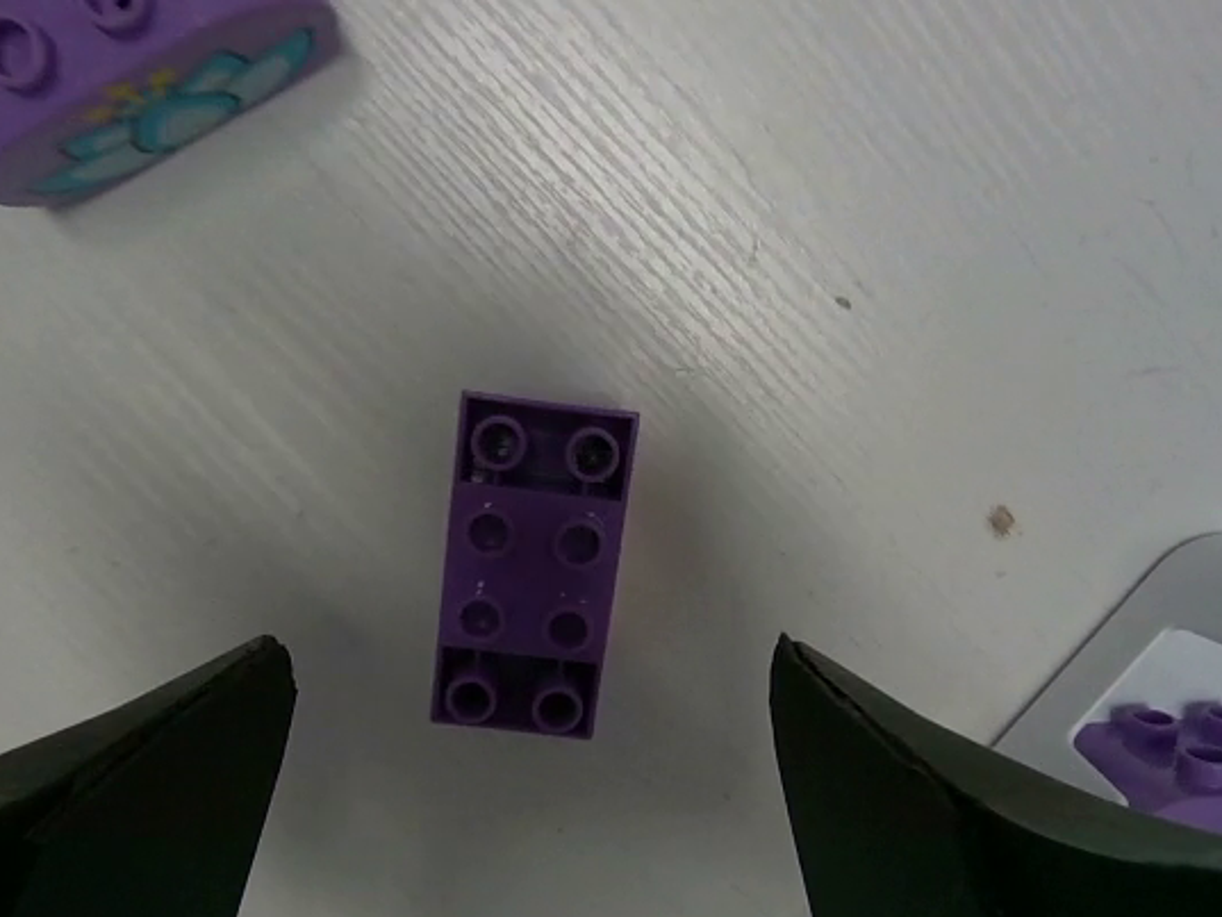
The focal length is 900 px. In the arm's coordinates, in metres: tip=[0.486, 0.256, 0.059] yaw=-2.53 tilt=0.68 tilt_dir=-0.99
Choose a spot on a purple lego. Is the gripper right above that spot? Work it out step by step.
Purple lego: pixel (538, 501)
Spot straight below the gripper: (531, 632)
Error right in the image ≈ 0.001 m
Error up in the image ≈ 0.025 m
Image right, in the arm's axes = (cos(yaw), sin(yaw)) = (cos(-2.53), sin(-2.53)) = (-0.819, -0.574)
Image up, in the arm's axes = (-sin(yaw), cos(yaw)) = (0.574, -0.819)
Move = error right × image right + error up × image up = 0.001 × (-0.819, -0.574) + 0.025 × (0.574, -0.819) = (0.014, -0.021) m
Target = tip + move = (0.486, 0.256) + (0.014, -0.021) = (0.500, 0.235) m
Length of the move = √(0.014² + (-0.021)²) = 0.025 m
Lined up (within 0.02 m)? 0.025 ≥ 0.02, so no
